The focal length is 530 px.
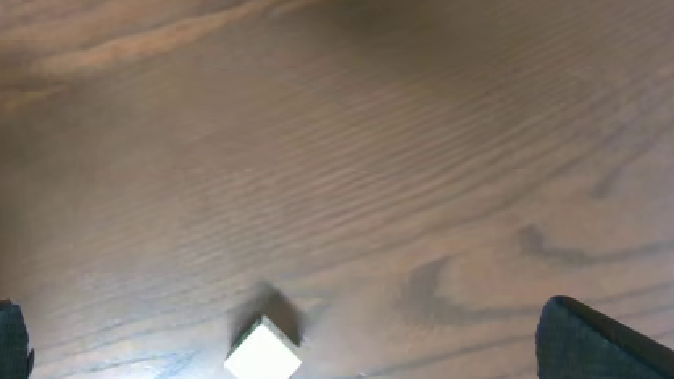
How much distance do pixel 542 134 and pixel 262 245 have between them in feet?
0.615

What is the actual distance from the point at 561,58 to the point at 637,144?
2.75 inches

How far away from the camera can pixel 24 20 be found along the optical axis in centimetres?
31.1

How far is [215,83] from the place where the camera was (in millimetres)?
322

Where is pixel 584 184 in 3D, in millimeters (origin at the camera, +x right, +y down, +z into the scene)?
(151, -4, 342)

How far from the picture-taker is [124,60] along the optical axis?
1.039 feet

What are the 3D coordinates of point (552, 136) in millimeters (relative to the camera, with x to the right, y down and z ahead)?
(133, -34, 341)

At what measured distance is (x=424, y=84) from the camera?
335 mm

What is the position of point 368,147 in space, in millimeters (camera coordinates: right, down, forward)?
(19, -26, 330)

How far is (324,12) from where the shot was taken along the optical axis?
0.331 m

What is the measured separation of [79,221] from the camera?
0.310m

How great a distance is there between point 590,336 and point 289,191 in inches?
9.82

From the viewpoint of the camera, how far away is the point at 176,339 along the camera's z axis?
1.026 ft

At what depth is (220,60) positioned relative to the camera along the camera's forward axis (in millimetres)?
323

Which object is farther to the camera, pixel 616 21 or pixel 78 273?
pixel 616 21

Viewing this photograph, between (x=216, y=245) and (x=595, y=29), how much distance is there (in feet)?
0.908

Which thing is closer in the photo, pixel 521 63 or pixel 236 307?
pixel 236 307

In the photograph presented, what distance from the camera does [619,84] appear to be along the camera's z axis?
1.140 feet

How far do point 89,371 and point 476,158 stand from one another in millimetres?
269

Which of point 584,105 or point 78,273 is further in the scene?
point 584,105

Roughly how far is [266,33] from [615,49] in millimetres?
222
